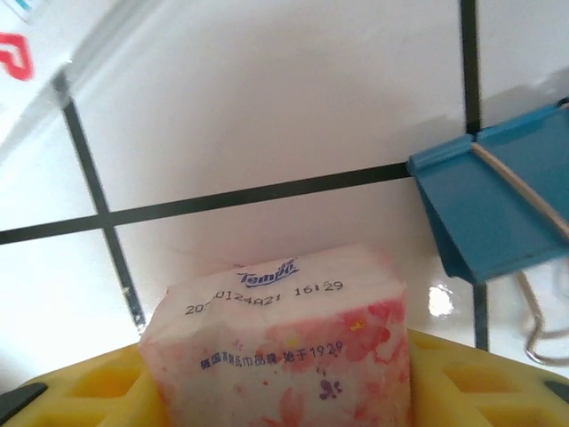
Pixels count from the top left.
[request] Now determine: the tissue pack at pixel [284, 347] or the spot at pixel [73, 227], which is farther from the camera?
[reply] The spot at pixel [73, 227].
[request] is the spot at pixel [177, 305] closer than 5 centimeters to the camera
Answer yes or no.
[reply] No.
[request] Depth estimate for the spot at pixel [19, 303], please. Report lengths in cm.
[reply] 10.8 centimeters.
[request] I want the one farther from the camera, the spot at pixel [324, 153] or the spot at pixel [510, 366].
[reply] The spot at pixel [324, 153].
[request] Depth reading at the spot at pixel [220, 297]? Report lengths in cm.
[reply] 7.7 centimeters.
